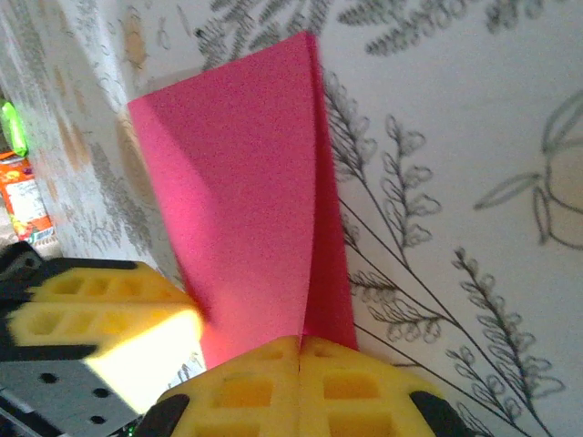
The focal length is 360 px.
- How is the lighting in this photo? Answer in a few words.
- Dim and uneven, with bright patches.
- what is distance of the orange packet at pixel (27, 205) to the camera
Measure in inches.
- ~21 inches
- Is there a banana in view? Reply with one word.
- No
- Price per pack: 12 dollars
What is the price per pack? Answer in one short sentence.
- The price per pack is 12 dollars.
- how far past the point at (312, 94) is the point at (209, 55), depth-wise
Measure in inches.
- ~1 inch
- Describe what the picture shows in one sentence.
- Yellow gripper fingers are at a folded piece of pinkish-red material lying on a white surface printed with plants, with a few colourful items at the left edge.
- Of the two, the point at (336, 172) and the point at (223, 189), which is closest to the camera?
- the point at (336, 172)
